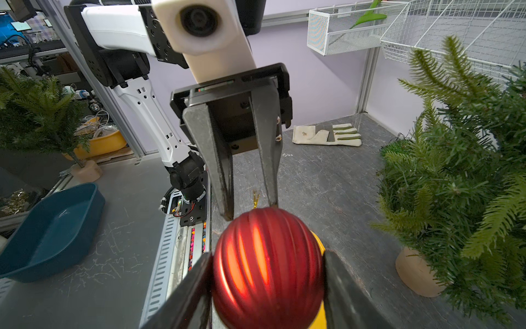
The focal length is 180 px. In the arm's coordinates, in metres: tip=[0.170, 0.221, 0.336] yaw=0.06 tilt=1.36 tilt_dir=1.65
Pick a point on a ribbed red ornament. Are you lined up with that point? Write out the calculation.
Ribbed red ornament: at (267, 268)
Where the gripper would land if lowered straight down: (265, 265)
Error right in the picture ≈ 0.003 m
Error up in the picture ≈ -0.011 m
Picture right, in the arm's axes = (cos(yaw), sin(yaw)) = (cos(0.06), sin(0.06)) = (0.998, 0.060)
Picture up, in the arm's axes = (-sin(yaw), cos(yaw)) = (-0.060, 0.998)
Move = error right * picture right + error up * picture up = 0.003 * (0.998, 0.060) + (-0.011) * (-0.060, 0.998) = (0.004, -0.011) m
New position = tip + move = (0.170, 0.221) + (0.004, -0.011) = (0.174, 0.210) m
Length of the move = sqrt(0.004^2 + (-0.011)^2) = 0.012 m
Lined up (within 0.02 m)? 0.012 < 0.02, so yes
